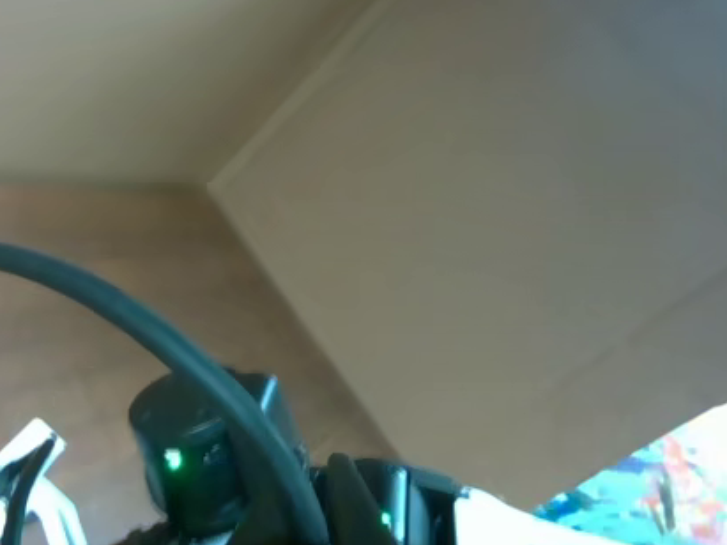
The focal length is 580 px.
depth reading for the cardboard wall seen at (552, 222): 33.7 inches
depth at the spot at (253, 43): 32.4 inches
the spot at (657, 278) camera range: 32.0 inches
the spot at (57, 253)/the spot at (218, 446) farther from lens: The spot at (57, 253)
the cardboard wall seen at (552, 222) → the spot at (657, 278) length: 6.2 inches
